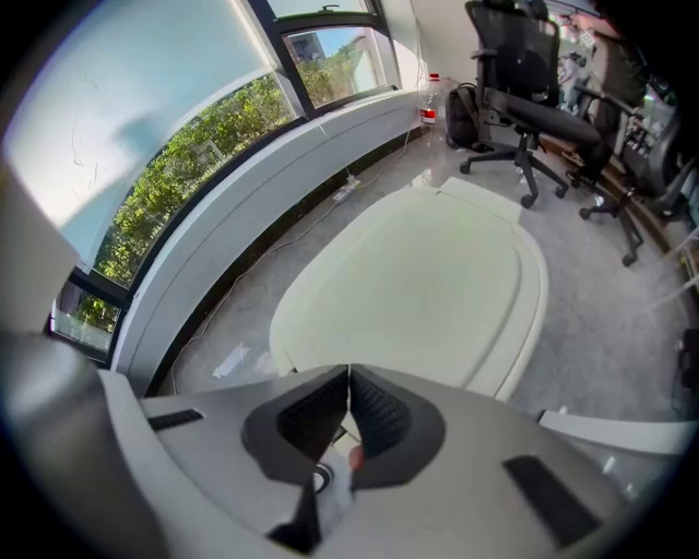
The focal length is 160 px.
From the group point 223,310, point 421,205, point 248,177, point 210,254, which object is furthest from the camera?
point 223,310

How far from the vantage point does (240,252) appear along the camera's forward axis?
75.7cm

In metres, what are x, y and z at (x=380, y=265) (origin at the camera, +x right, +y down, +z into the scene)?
(0.028, -0.015, 0.151)

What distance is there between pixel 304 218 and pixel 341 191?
255 mm

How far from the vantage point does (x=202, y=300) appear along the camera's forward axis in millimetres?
733

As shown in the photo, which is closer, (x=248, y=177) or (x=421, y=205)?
(x=421, y=205)

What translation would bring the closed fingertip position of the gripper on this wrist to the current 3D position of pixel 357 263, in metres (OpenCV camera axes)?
(0.014, -0.070, 0.050)

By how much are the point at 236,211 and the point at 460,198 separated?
0.834 m

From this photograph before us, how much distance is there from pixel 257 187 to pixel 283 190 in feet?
0.429

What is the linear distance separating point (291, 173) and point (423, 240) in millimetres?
808

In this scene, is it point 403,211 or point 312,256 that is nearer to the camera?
point 403,211

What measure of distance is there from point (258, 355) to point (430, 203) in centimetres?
74.1

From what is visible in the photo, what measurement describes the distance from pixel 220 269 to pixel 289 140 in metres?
0.718

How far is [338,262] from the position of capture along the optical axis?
164 mm

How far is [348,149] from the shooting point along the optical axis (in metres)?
0.780

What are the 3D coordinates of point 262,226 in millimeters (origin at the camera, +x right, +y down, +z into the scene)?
(-448, -282, 761)

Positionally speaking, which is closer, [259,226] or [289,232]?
[259,226]

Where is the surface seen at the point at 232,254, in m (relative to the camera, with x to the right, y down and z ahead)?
(-0.603, -0.137, 0.730)

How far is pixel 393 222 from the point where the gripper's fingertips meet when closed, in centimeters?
13.8

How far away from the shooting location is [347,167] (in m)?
0.859

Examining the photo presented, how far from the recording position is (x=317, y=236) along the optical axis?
0.773 metres

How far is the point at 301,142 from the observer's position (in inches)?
24.43

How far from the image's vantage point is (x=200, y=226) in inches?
21.79

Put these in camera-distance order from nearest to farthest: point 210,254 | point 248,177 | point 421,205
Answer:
point 421,205, point 248,177, point 210,254

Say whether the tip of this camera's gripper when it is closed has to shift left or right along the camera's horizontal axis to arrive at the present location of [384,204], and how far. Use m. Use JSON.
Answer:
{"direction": "right", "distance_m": 0.048}

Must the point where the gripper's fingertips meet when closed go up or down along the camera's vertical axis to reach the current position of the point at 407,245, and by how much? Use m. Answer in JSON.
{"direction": "up", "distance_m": 0.088}

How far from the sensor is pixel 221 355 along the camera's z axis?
644 mm
